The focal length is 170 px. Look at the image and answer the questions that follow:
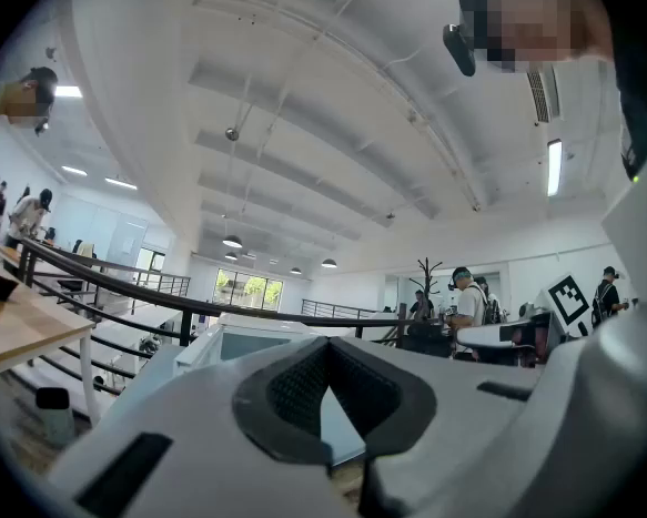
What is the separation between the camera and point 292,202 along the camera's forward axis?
4.69 meters

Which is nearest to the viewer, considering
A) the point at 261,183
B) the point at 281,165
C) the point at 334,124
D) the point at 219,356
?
the point at 219,356

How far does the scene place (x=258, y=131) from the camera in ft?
8.18

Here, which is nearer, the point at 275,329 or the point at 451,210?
the point at 275,329

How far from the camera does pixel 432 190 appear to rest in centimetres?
333.8

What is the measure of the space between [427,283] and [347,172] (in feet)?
9.25

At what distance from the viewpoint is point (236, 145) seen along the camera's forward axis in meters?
2.87

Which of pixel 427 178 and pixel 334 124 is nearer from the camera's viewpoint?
pixel 334 124

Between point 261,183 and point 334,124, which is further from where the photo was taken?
point 261,183

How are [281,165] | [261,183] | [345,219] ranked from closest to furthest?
[281,165] → [261,183] → [345,219]

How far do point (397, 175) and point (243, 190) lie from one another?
12.942 ft

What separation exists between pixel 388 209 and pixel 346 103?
9.915 feet

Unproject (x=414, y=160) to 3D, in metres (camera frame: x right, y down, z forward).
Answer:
(1.728, -1.882, 2.681)

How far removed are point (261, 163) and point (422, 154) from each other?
3.23 meters

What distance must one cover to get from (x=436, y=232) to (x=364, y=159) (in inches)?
122.74

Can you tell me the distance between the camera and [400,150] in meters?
2.56

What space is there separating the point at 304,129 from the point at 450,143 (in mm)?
2287

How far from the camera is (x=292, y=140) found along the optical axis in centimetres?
272.4

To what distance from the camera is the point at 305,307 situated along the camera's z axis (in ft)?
19.92

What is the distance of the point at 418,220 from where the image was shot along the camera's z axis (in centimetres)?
449.1

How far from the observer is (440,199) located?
3550 millimetres

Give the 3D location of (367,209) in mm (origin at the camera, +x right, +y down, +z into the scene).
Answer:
(1281, -1446, 4640)

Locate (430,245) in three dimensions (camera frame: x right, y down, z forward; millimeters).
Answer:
(3077, -382, 4358)
